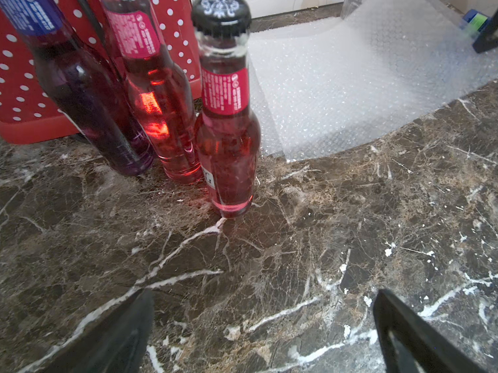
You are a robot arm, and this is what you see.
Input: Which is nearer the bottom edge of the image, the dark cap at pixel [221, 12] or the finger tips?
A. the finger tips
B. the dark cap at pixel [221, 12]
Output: A
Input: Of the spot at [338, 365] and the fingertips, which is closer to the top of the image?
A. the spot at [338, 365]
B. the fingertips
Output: B
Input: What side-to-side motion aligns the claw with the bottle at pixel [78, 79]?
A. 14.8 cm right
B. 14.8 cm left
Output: B
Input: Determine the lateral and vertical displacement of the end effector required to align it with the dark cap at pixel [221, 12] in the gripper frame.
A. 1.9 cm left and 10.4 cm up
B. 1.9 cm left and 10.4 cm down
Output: A
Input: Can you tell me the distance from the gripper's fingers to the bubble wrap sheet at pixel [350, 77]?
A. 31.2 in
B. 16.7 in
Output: B
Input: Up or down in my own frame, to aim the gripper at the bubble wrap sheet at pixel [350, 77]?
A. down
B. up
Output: B
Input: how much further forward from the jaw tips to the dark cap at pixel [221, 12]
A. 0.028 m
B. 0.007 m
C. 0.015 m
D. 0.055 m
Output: D
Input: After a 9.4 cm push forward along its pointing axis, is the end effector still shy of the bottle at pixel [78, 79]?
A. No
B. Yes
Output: B
